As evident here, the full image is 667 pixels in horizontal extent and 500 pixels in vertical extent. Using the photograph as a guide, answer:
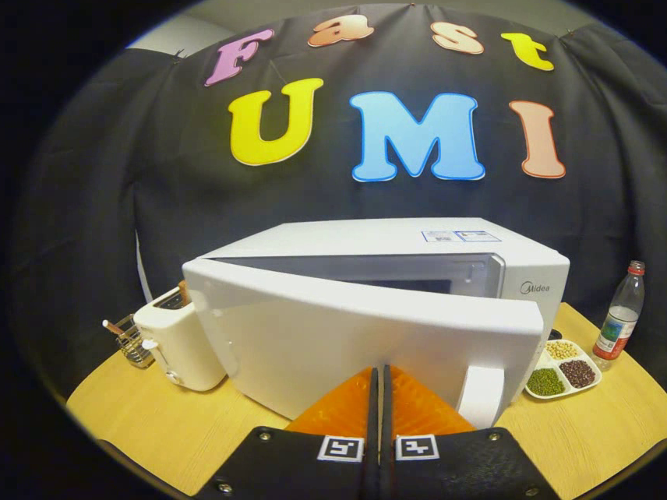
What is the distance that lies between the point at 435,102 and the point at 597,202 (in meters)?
0.57

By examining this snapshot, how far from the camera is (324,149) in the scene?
0.64m

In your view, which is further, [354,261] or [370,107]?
[370,107]

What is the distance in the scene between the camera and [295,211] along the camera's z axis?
68.9 cm

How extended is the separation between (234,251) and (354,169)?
46.0 cm

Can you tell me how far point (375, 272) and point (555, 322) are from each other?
1.553ft

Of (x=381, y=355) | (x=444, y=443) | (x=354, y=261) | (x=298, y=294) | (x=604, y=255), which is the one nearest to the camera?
(x=444, y=443)

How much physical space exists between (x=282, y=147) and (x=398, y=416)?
730mm

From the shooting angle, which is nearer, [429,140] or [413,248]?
[413,248]

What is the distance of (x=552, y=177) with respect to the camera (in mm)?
478

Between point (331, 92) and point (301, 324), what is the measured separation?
0.72 m

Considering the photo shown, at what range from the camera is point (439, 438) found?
0.06m

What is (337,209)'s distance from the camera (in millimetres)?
666

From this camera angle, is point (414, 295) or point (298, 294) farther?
point (298, 294)

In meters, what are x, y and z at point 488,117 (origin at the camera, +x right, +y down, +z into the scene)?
(0.382, -0.424, 0.503)

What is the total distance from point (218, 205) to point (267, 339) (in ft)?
2.14

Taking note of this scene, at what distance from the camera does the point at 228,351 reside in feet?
0.83

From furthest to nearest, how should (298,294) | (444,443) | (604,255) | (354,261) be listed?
(604,255) → (354,261) → (298,294) → (444,443)

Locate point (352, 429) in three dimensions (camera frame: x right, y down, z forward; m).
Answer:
(0.003, 0.077, 0.073)

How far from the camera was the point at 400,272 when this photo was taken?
20.6 cm

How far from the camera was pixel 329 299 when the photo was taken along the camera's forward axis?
14.5 cm

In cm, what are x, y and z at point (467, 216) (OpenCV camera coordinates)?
(33.5, -10.3, 58.2)

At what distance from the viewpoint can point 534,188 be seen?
1.650 ft
